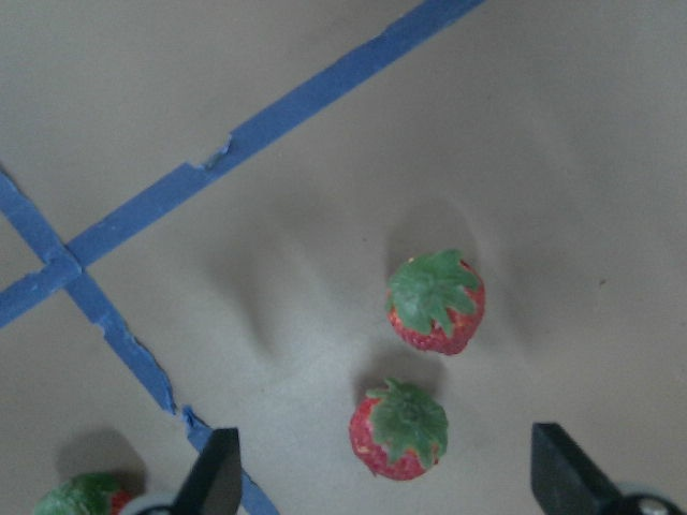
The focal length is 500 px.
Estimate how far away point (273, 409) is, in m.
0.180
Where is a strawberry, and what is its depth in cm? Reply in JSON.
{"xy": [397, 428], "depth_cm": 15.9}
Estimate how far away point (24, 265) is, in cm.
16.3
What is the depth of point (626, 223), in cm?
17.2
